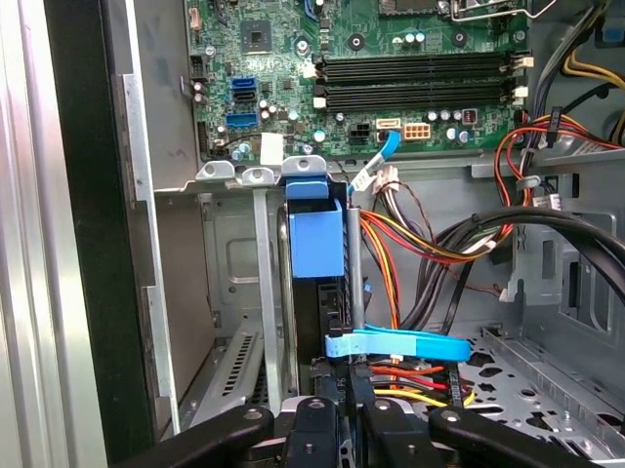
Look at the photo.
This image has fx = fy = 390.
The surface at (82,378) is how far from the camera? 33.7 centimeters
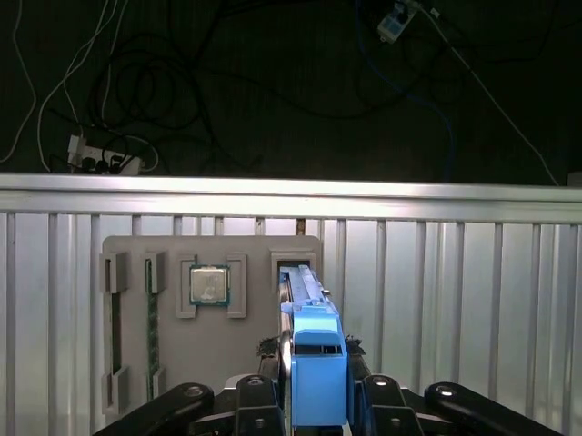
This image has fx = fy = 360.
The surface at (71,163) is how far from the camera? 112.1 centimeters
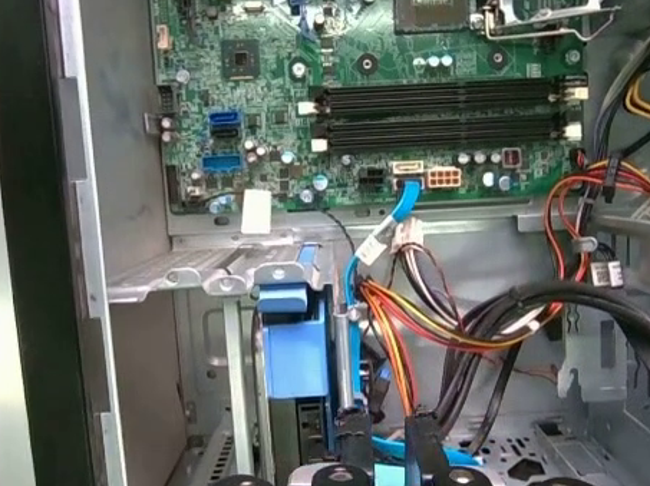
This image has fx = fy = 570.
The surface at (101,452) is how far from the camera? 19.7 centimeters
